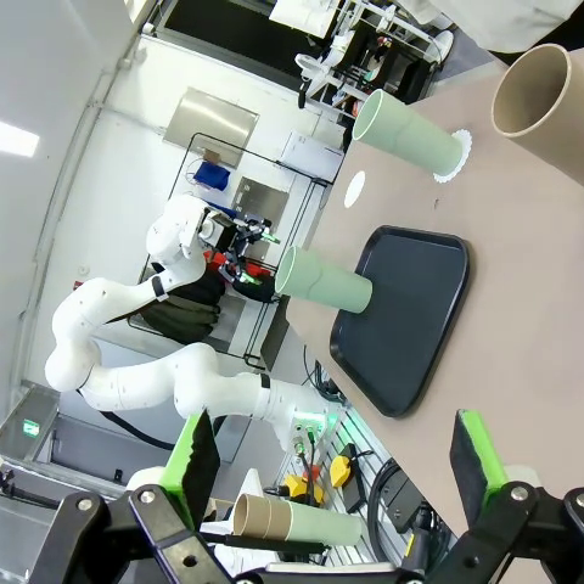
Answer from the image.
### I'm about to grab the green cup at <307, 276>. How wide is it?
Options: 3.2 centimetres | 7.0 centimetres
7.0 centimetres

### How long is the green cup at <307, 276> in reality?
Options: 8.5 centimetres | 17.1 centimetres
17.1 centimetres

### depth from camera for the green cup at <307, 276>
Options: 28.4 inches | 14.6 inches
28.4 inches

